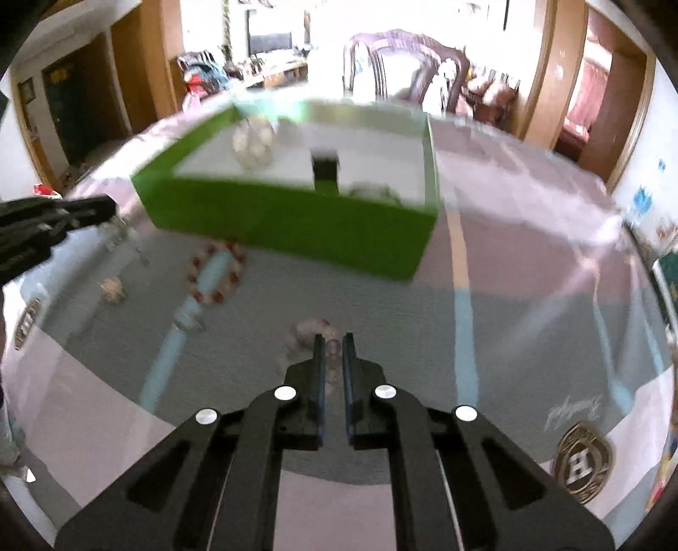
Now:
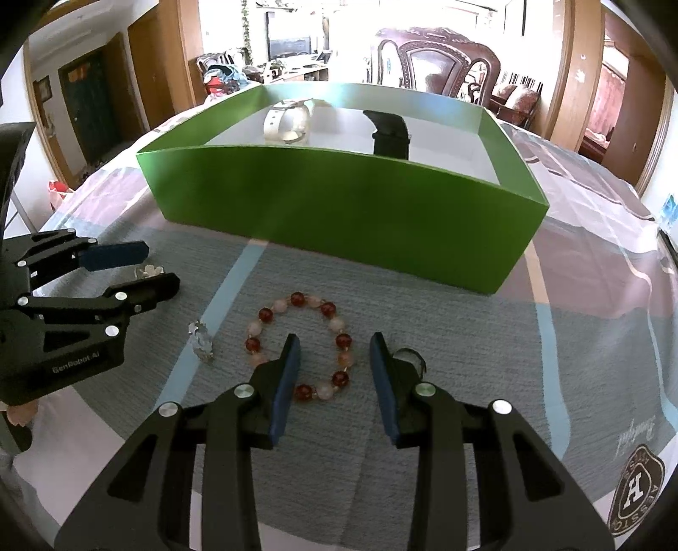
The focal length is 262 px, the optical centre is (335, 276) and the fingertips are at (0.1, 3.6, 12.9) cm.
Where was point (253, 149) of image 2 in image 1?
[218, 183]
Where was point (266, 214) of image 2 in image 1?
[233, 225]
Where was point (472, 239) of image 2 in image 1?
[383, 241]
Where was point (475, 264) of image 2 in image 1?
[388, 259]
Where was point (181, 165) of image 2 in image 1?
[164, 190]
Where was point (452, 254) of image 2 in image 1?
[369, 251]
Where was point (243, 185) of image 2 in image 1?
[214, 206]
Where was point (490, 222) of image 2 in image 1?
[395, 229]
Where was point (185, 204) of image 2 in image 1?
[169, 217]
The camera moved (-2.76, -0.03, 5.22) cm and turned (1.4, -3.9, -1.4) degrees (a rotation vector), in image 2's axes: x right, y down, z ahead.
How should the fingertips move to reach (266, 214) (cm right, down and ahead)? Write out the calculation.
Match in image 1: (233, 225)
Lens distortion: too large to triangulate
Depth ~ 15.6 cm
Right of the camera ~ -4.3 cm
Down from the camera ~ -3.9 cm
Offset = (right, down, depth) - fingertips = (-4.3, -3.9, 15.6) - (0.1, 3.6, 12.9) = (-4.4, -7.5, 2.7) cm
Between the fingers? no
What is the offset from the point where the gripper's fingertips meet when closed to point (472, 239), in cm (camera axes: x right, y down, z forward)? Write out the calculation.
Match in image 1: (383, 241)
Lens distortion: too large to triangulate
Depth ~ 12.1 cm
Right of the camera ~ 7.1 cm
Down from the camera ~ -1.9 cm
Offset = (right, down, depth) - fingertips = (7.1, -1.9, 12.1) - (0.1, 3.6, 12.9) = (7.0, -5.5, -0.8) cm
Between the fingers? no
